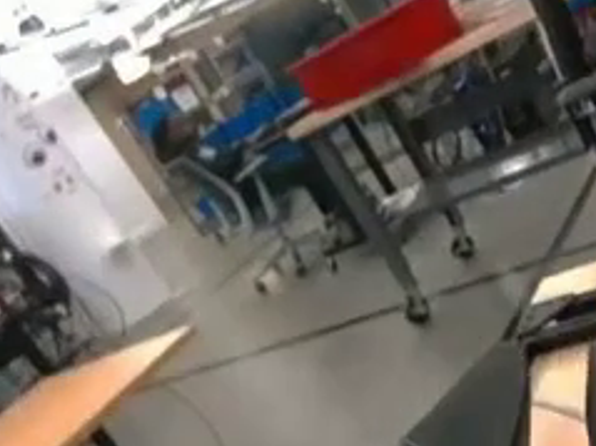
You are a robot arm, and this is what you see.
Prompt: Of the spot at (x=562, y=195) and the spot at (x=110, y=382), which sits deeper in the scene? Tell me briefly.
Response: It's the spot at (x=562, y=195).

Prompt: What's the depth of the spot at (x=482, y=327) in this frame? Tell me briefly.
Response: 3.09 meters or so.

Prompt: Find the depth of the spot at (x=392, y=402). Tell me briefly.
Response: The depth is 2.99 meters.

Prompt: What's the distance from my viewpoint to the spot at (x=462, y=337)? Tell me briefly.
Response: I'd say 3.10 meters.

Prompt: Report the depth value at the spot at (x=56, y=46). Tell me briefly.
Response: Around 5.73 meters.

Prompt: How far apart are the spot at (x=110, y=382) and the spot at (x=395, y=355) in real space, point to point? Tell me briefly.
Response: Somewhere around 1.50 meters.

